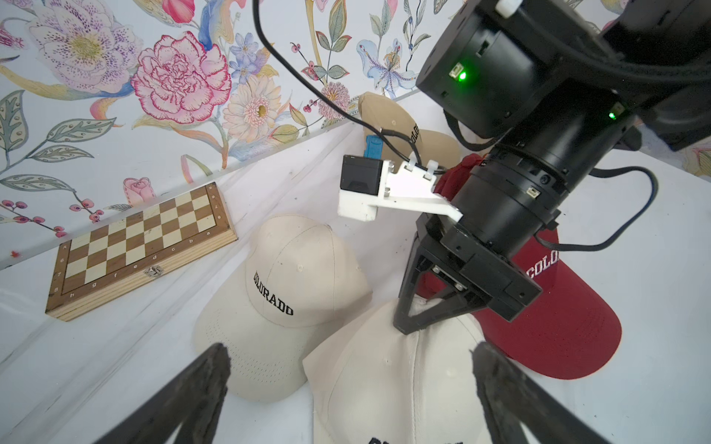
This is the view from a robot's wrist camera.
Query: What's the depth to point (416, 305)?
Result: 22 centimetres
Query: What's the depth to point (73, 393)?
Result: 29 centimetres
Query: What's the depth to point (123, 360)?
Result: 31 centimetres
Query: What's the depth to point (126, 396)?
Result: 29 centimetres
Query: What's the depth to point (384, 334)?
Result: 22 centimetres
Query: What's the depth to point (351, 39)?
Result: 55 centimetres
